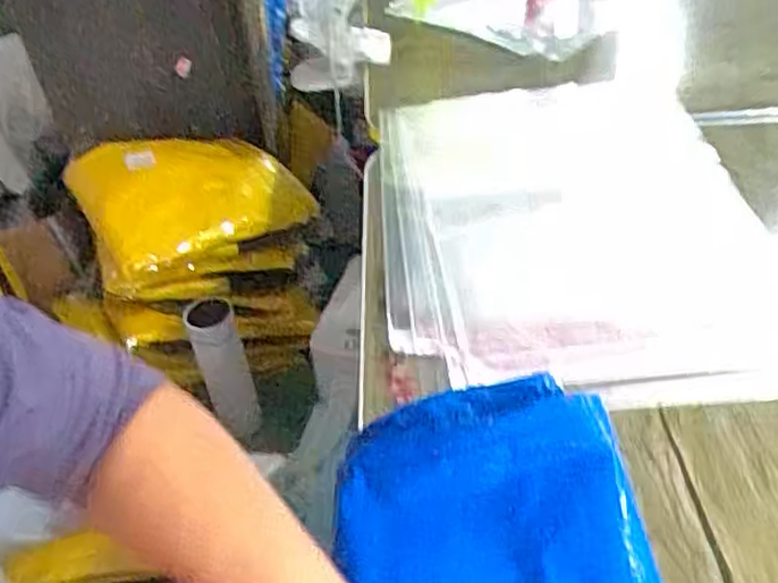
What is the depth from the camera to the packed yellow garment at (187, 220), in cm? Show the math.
Opposite edges: (78, 204), (319, 206)
Real span parallel to the image plane ≈ 32.0 cm
Span in pixels = √((319 − 78)² + (206 − 204)²) = 241 px
Focal length ≈ 760 px
Distance from the camera = focal length × real span / span in pixels = 760 × 32.0 / 241 = 100.9 cm
